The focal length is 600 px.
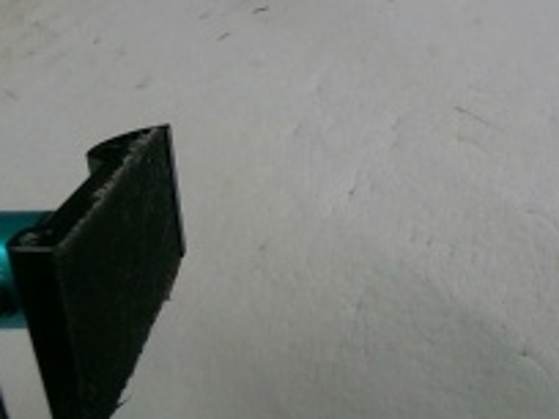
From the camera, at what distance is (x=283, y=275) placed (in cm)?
14.2

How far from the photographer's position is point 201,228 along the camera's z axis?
15.4 centimetres

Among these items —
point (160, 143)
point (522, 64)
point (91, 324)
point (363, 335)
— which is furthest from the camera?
point (522, 64)

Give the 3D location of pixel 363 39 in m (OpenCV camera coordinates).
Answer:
(0.028, -0.056, 0.193)

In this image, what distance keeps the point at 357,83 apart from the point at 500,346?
0.299 feet

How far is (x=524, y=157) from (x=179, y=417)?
0.11 m

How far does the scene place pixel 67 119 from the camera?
18.5 centimetres

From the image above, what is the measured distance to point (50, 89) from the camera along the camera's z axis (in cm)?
19.5

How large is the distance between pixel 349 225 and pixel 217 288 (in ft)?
0.12

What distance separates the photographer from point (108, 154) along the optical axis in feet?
0.32

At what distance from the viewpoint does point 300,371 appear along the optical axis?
0.418ft

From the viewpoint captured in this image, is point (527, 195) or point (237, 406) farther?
point (527, 195)

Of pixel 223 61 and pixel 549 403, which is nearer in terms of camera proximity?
pixel 549 403

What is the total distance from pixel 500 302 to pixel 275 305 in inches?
2.01

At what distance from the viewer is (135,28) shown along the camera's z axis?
21.0 centimetres

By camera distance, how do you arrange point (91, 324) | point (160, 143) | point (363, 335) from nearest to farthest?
point (91, 324)
point (160, 143)
point (363, 335)

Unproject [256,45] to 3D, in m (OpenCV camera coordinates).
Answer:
(-0.007, -0.054, 0.197)

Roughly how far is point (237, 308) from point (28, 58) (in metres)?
0.12

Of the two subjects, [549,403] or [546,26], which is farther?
[546,26]

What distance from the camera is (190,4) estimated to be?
8.48 inches

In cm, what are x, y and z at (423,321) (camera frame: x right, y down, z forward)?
(3.2, 2.5, 13.1)

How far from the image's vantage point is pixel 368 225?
0.15 metres

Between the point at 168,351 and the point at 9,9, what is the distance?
0.16m
